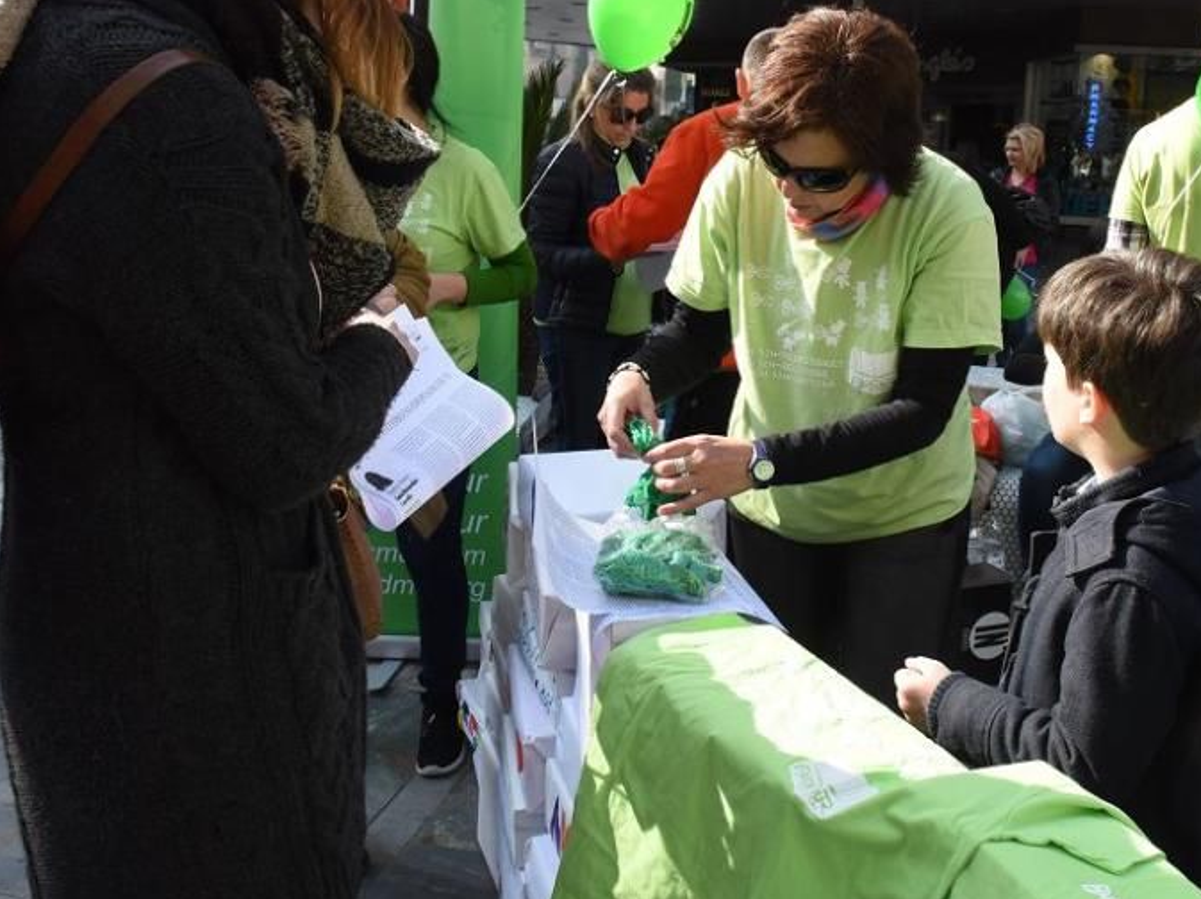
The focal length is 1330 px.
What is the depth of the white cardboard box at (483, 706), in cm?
296.5
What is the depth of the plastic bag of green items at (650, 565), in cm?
197.8
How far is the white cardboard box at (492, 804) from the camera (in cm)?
281.4
